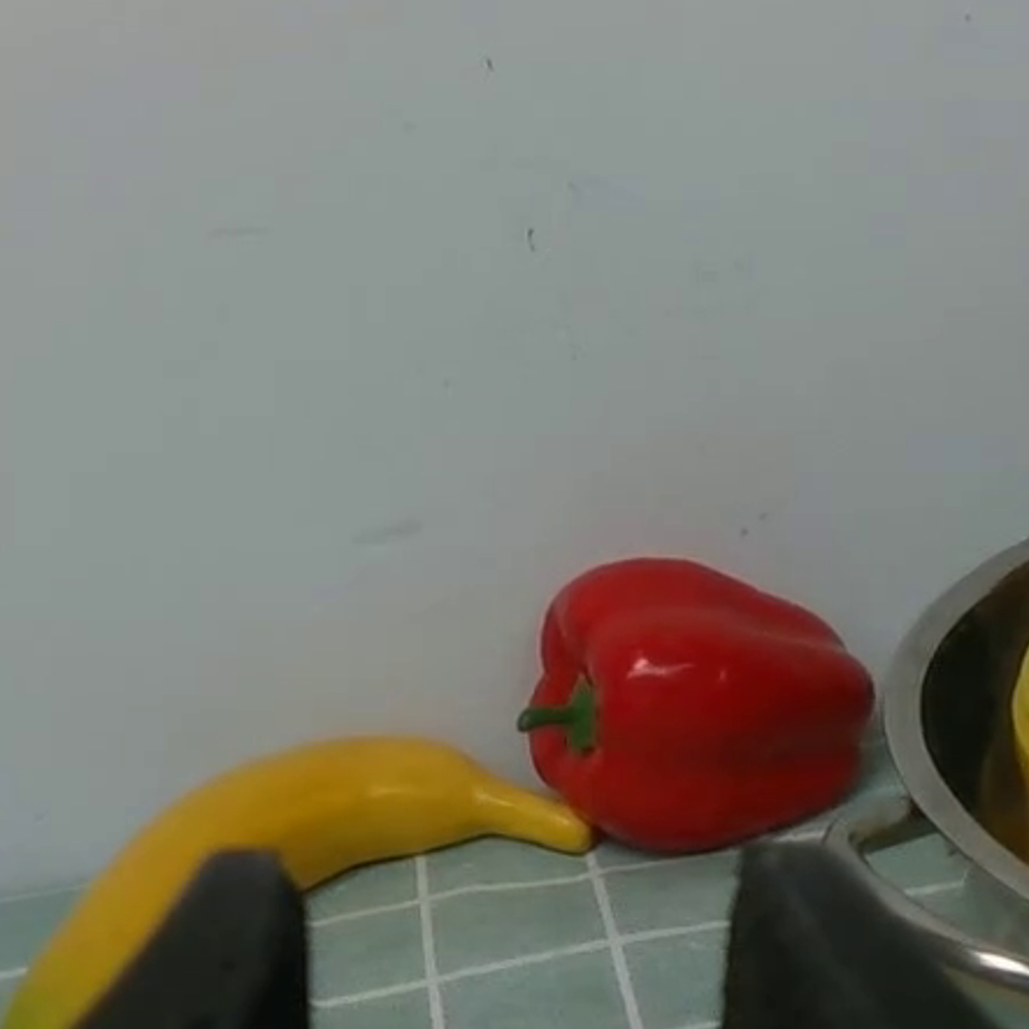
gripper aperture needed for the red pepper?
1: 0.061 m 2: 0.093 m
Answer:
2
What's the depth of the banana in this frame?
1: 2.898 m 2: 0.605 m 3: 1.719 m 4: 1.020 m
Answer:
2
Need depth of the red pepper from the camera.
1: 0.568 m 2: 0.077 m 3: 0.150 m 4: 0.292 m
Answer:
1
